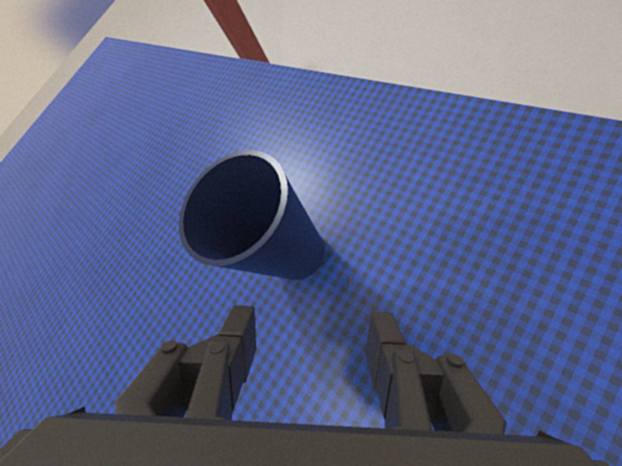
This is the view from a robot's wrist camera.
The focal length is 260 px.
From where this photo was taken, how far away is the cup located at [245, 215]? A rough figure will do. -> The cup located at [245, 215] sits about 7 in away.
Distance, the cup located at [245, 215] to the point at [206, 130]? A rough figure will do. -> Straight line: 8 in.
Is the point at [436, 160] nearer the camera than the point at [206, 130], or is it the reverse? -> The point at [436, 160] sits closer.
